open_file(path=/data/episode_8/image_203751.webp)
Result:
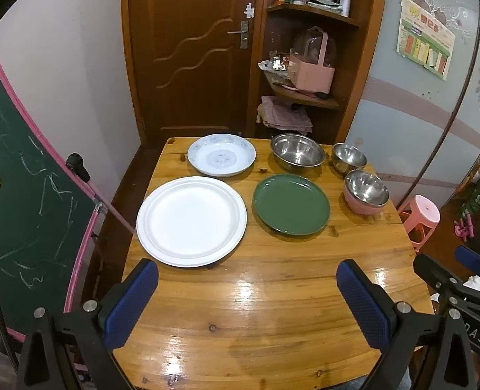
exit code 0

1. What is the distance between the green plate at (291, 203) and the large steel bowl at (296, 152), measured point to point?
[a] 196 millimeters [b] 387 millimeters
[a] 196 millimeters
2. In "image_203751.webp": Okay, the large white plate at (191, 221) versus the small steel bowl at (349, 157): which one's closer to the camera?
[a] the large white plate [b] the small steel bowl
[a] the large white plate
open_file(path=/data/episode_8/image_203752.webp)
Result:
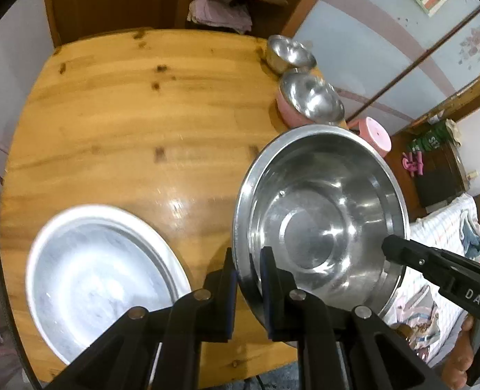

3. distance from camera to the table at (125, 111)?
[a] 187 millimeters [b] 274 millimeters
[b] 274 millimeters
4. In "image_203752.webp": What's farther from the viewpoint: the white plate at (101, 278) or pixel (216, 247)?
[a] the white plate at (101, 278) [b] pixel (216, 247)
[b] pixel (216, 247)
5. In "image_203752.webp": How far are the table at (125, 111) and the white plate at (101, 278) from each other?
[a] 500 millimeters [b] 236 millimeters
[b] 236 millimeters
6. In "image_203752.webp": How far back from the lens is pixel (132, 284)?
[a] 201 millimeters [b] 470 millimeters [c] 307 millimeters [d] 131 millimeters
[a] 201 millimeters
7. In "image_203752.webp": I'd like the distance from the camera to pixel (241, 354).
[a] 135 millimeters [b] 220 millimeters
[b] 220 millimeters
